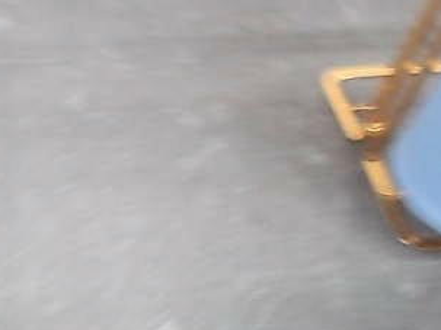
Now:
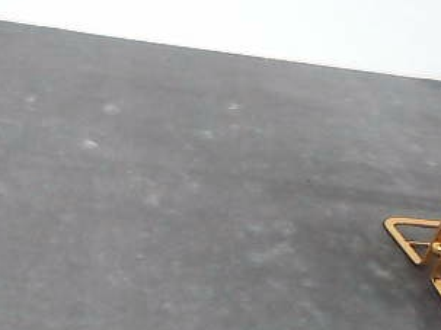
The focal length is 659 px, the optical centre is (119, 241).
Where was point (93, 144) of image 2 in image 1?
[4, 22]
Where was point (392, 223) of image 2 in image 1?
[336, 81]
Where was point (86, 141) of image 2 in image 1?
out of view
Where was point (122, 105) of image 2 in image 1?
out of view
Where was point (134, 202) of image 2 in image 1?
[57, 109]
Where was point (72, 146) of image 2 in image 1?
out of view
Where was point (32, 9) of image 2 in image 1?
out of view
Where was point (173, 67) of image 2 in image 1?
out of view
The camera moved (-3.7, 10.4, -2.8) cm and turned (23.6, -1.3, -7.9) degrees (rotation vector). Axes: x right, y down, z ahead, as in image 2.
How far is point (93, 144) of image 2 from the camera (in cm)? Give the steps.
Match in image 1: (4, 22)
Lens distortion: small
Without the rotation = (4, 22) rotated by (-23.6, 1.3, 7.9) degrees = (36, 289)
Parallax in y = 289 - 144 = 145 px
Pixels from centre = 289 - 241 = 48 px
Depth = (focal length * move down - pixels from centre * move ahead) / parallax = (659 * 10.4 - 48 * (-2.8)) / 145 = (6853.6 - (-134.4)) / 145 = 6988 / 145 = 48.2 cm
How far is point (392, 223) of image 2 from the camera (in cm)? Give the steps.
Match in image 1: (336, 81)
Lens distortion: small
Without the rotation = (336, 81) rotated by (-23.6, 1.3, 7.9) degrees = (353, 388)
Parallax in y = 388 - 223 = 165 px
Pixels from centre = 388 - 241 = 147 px
Depth = (focal length * move down - pixels from centre * move ahead) / parallax = (659 * 10.4 - 147 * (-2.8)) / 165 = (6853.6 - (-411.6)) / 165 = 7265.2 / 165 = 44.0 cm
